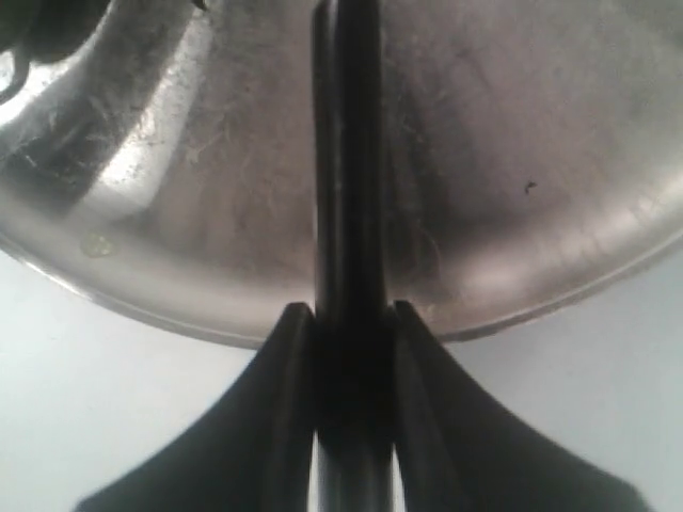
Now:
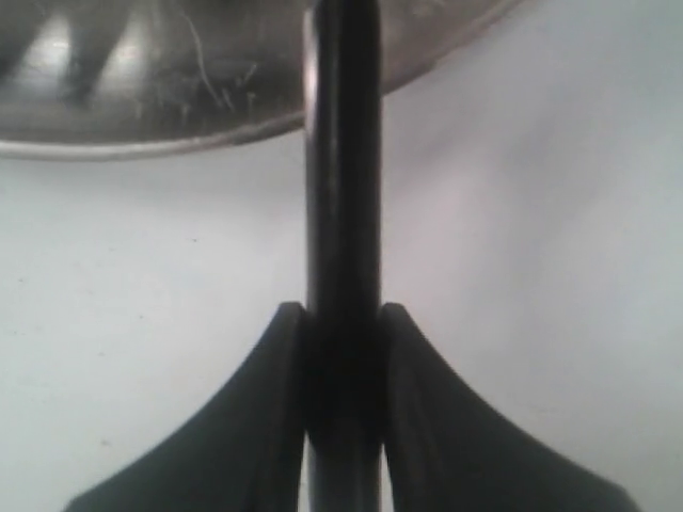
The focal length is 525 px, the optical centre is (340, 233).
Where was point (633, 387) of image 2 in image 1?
out of view
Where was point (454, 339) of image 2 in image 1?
out of view
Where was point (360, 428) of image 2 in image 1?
moved
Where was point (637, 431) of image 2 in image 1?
out of view
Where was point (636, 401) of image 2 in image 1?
out of view
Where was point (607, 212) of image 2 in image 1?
out of view
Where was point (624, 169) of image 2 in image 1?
out of view
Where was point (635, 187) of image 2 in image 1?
out of view
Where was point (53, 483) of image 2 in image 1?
out of view
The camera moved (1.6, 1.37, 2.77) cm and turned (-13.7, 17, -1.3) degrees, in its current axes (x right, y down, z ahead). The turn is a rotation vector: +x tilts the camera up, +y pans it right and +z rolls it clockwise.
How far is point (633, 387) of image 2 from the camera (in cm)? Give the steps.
In image 1: out of view, so can't triangulate
Estimated depth ≈ 19.2 cm
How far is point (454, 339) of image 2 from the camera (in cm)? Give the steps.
In image 1: out of view, so can't triangulate
Estimated depth ≈ 17.0 cm
